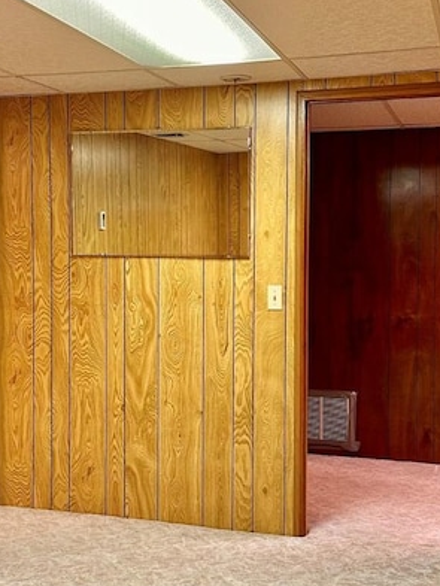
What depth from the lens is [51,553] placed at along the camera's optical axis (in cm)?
360

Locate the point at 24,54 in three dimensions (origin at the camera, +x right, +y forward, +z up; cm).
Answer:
(-76, 316, 92)

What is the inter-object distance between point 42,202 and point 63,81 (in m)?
0.72

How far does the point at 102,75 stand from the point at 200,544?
215 cm

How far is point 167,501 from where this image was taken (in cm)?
408

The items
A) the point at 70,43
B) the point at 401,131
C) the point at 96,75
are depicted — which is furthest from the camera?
the point at 401,131

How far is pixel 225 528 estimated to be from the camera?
398cm

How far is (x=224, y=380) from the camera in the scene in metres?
3.98

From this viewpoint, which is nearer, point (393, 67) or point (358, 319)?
point (393, 67)

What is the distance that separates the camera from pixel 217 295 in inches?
156

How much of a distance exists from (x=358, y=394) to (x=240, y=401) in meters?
1.86

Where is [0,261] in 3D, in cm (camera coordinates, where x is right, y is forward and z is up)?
(-115, 429, 16)

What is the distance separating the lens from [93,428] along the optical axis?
4172mm

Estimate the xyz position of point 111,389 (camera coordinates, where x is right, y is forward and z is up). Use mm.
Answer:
(-550, 4133, -489)

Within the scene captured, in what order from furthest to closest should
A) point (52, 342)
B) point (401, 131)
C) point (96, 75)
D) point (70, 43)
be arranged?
point (401, 131)
point (52, 342)
point (96, 75)
point (70, 43)

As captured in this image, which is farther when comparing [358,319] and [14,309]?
[358,319]

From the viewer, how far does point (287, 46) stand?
121 inches

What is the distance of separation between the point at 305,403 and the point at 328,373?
178 cm

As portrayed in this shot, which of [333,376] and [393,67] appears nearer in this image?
[393,67]

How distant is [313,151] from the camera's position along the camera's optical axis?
18.4 ft

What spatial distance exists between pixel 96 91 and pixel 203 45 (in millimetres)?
1072

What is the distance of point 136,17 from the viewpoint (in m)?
2.71

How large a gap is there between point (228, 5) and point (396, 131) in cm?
310
